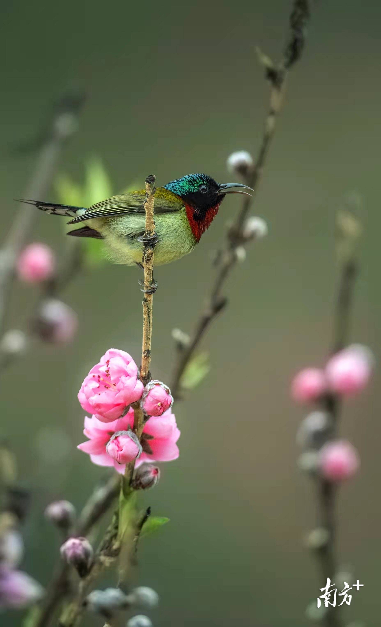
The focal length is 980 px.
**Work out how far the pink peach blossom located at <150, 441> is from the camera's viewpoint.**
That's 15.4 in.

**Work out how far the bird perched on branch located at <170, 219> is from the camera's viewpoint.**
That's 18.2 in.

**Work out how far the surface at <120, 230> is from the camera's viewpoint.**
That's 18.2 in.

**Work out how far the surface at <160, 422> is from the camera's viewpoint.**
That's 14.9 in.

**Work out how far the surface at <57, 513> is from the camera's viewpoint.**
That's 18.4 in.

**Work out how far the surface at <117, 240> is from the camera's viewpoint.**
That's 18.1 in.

